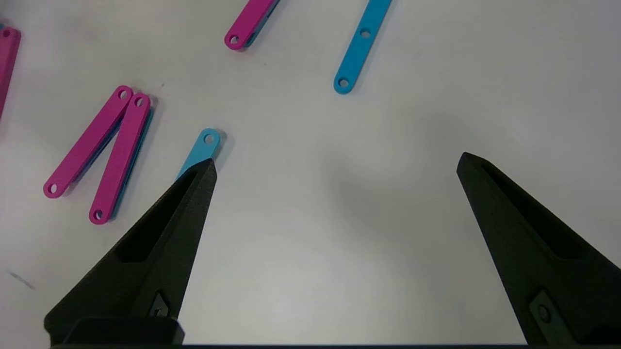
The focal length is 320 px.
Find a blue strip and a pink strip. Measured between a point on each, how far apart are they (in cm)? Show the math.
Blue strip: at (371, 18), depth ≈ 28.4 cm
Pink strip: at (137, 113), depth ≈ 29.6 cm
Offset in the image plane ≈ 23.4 cm
Depth offset = 29.6 − 28.4 = 1.2 cm
Distance = √(offset in the image plane² + depth offset²) = √(23.4² + 1.2²) = 23.4 cm
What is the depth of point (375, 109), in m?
0.279
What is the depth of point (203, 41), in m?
0.312
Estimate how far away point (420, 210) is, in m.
0.260
